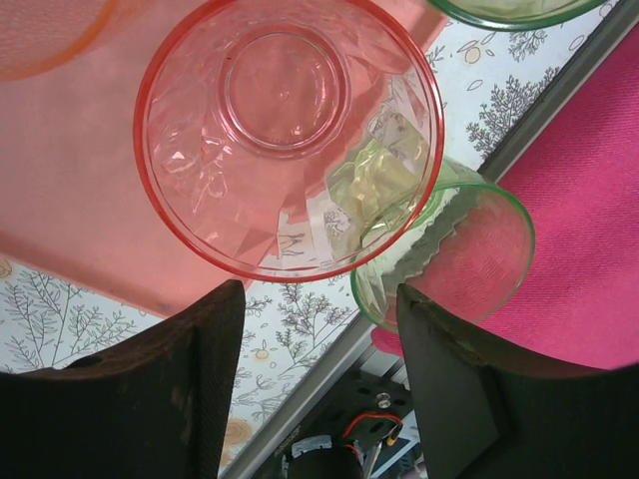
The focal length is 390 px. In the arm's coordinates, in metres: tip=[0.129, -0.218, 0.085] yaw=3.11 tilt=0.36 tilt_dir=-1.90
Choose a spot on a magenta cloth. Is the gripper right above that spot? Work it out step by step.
Magenta cloth: pixel (573, 311)
Where the gripper would land: (305, 204)
Offset right in the image ≈ 0.145 m
Offset up in the image ≈ -0.051 m
Image right, in the arm's axes = (cos(yaw), sin(yaw)) = (cos(3.11), sin(3.11)) = (-1.000, 0.032)
Image up, in the arm's axes = (-sin(yaw), cos(yaw)) = (-0.032, -1.000)
Move = offset right × image right + offset up × image up = 0.145 × (-1.000, 0.032) + (-0.051) × (-0.032, -1.000) = (-0.143, 0.056) m
New position = tip + move = (0.129, -0.218) + (-0.143, 0.056) = (-0.014, -0.162) m
Distance to move = √((-0.143)² + 0.056²) = 0.154 m
Lined up (within 0.02 m)? 0.154 ≥ 0.02, so no
